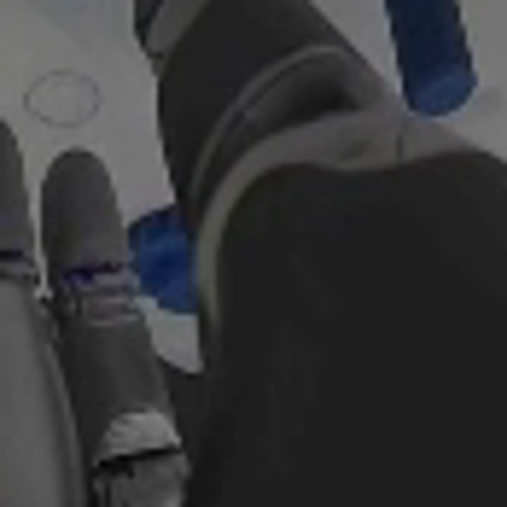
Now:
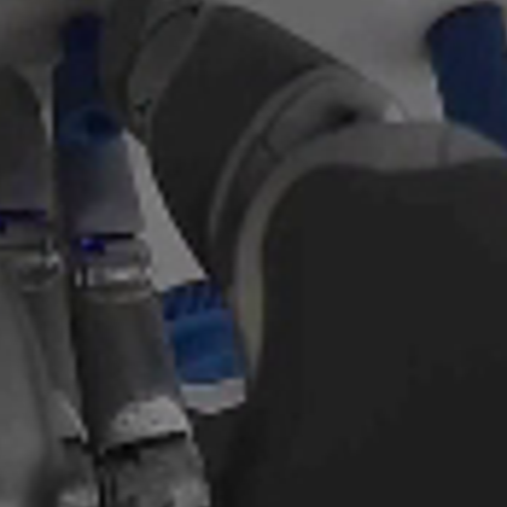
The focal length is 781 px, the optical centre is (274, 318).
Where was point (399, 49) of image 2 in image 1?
out of view
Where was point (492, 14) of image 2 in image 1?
out of view
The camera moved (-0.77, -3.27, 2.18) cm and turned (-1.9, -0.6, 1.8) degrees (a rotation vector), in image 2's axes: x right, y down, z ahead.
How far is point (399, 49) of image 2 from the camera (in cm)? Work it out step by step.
Same point in image 1: out of view, so can't triangulate
Estimated depth ≈ 15.1 cm
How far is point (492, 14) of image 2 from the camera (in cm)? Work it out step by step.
Same point in image 1: out of view, so can't triangulate
Estimated depth ≈ 14.1 cm
